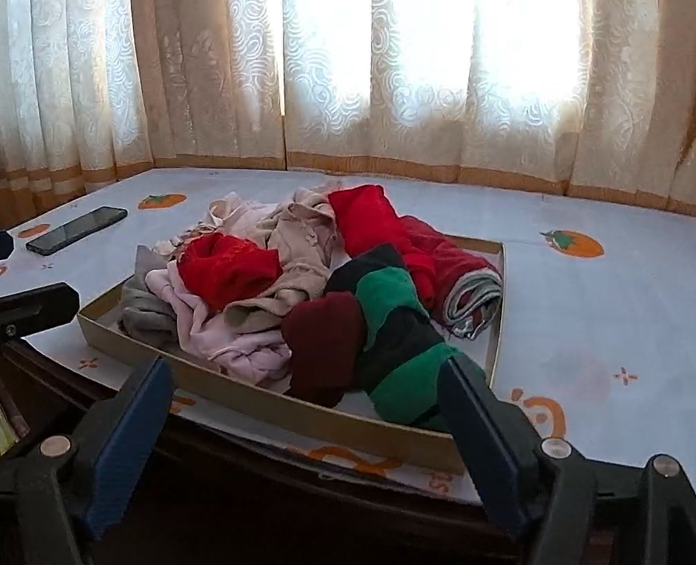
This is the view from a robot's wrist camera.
**At which pixel can you see the green-and-black striped roll, and how far away, in m?**
(395,325), 0.240 meters

**Check which of the shallow tan drawer seen at (299,411) and the spot at (392,175) is farther from the camera.**
The spot at (392,175).

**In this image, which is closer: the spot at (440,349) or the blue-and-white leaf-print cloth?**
No blue-and-white leaf-print cloth in view.

